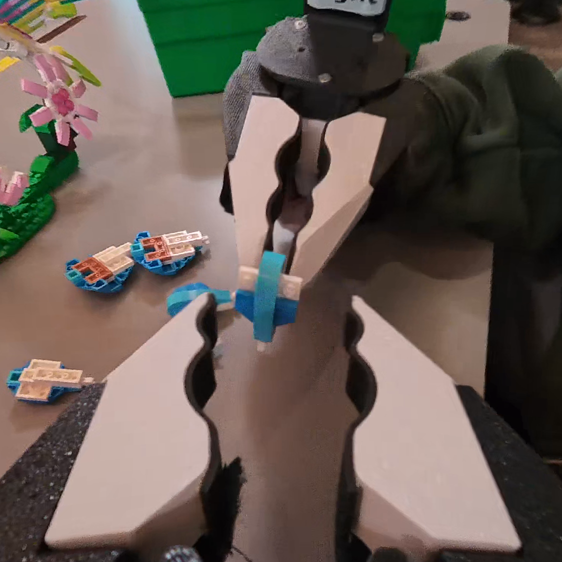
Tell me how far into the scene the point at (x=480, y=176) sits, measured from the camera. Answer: 27.6 centimeters
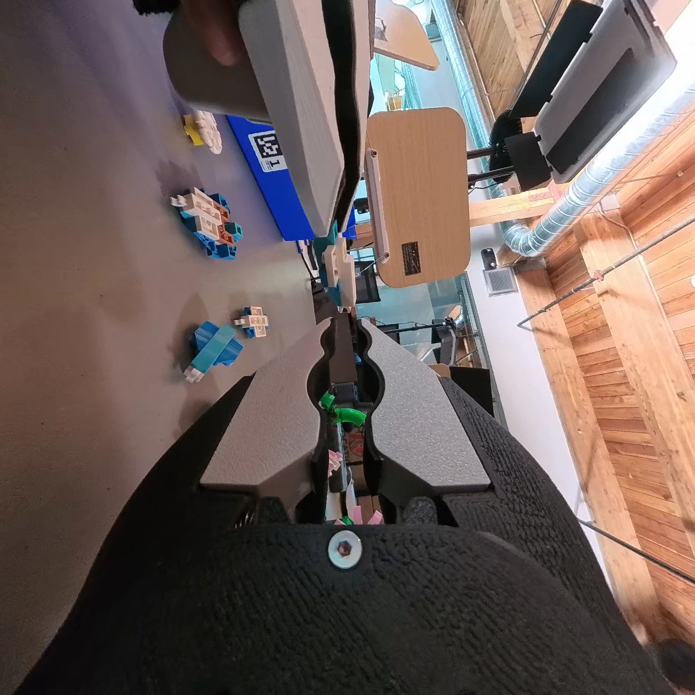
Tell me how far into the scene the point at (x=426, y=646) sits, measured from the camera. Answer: 4.0 centimeters
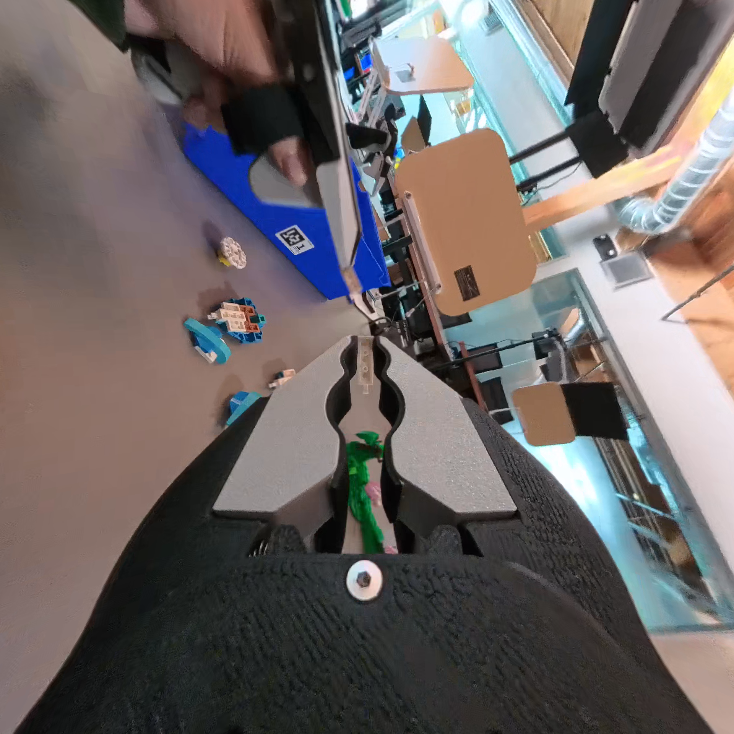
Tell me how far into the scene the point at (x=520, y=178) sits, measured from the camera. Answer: 434.7 centimeters
